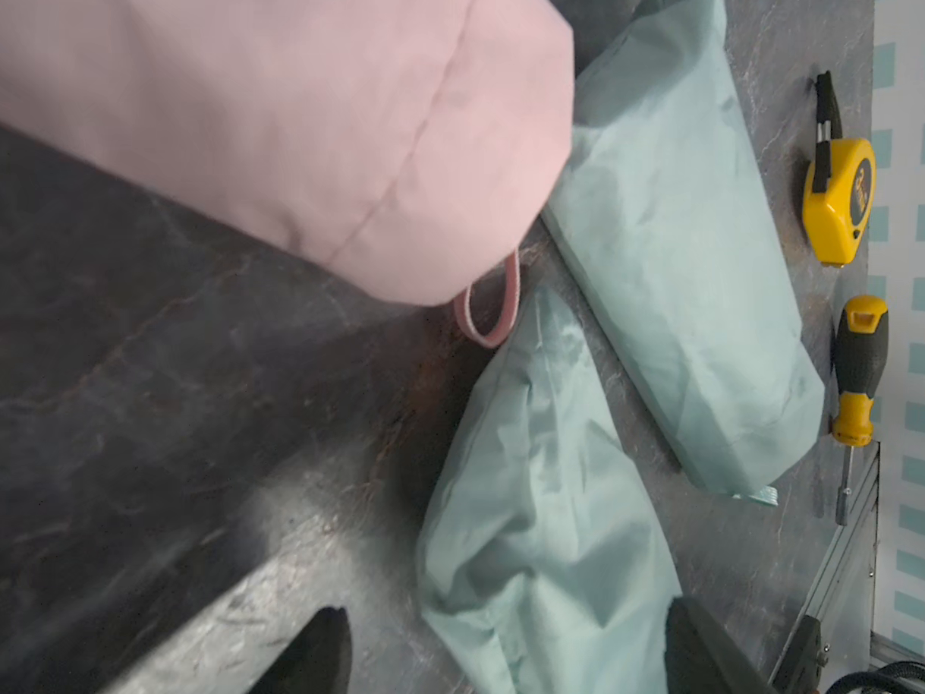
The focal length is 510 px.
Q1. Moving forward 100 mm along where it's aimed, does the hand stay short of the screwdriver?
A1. yep

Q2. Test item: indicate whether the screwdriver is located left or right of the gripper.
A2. Right, I think.

